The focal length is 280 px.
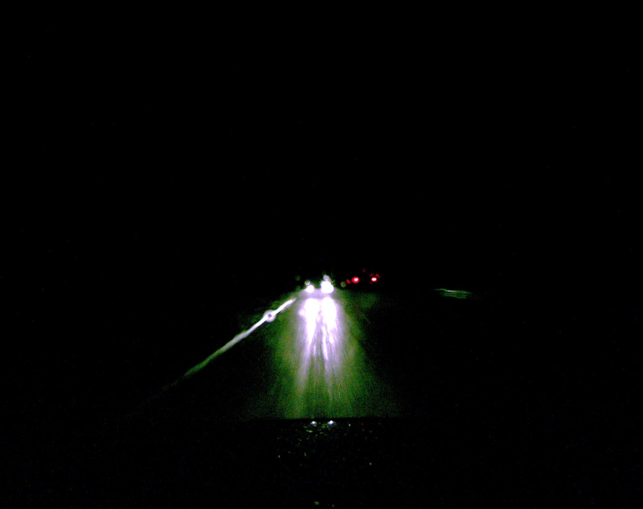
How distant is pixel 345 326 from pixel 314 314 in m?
3.42

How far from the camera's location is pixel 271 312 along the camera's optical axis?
42.0 ft

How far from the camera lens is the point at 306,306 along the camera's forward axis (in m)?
16.8

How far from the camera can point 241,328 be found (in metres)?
8.00

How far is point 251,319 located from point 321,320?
2648 mm

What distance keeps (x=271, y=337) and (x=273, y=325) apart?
209 centimetres

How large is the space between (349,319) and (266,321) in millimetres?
3259

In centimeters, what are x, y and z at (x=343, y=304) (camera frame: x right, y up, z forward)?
(131, -298, 1646)

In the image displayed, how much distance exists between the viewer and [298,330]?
8.88 metres

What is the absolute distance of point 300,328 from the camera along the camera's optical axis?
9246 mm

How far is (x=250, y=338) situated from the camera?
7766 mm

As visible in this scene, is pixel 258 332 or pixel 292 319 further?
pixel 292 319

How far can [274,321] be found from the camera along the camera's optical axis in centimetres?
1076

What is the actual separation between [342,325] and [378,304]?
23.0ft

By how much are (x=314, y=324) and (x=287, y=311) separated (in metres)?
4.77

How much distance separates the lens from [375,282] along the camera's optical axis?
22653 mm

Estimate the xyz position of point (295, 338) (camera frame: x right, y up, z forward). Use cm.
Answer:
(-73, -236, 766)

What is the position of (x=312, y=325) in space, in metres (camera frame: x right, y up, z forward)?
(-0.31, -2.49, 9.53)

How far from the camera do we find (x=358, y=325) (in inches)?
359
